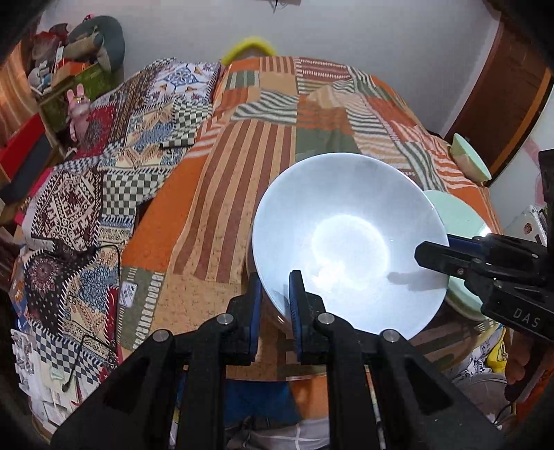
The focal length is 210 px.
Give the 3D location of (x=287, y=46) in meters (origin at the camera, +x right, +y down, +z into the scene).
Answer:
(0.066, -1.173, 1.041)

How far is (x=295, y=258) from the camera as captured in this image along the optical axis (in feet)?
0.517

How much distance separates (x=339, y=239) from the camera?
0.173 m

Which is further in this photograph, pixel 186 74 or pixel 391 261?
pixel 186 74

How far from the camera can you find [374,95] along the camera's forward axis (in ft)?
1.764

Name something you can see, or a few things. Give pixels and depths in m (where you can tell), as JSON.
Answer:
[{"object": "small green bowl", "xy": [467, 159]}, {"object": "orange striped patchwork cover", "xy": [242, 173], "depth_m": 0.266}, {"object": "wide white ceramic bowl", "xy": [346, 239], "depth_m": 0.173}, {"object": "pale green round plate", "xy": [457, 222], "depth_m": 0.229}]

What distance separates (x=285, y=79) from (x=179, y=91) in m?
0.326

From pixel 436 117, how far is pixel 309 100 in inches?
86.70

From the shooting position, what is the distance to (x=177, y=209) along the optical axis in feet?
0.786

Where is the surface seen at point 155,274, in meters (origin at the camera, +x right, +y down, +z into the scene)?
(-0.123, 0.051, 0.185)

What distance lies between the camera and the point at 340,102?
439mm

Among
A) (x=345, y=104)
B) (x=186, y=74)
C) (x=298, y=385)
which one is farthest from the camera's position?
(x=186, y=74)

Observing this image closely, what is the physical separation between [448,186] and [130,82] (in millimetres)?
946

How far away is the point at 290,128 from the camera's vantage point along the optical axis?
0.340 meters

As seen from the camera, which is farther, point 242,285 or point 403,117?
point 403,117

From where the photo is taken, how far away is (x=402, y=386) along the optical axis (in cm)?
4.1

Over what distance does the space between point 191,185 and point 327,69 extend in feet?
2.197

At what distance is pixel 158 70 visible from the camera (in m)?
0.489
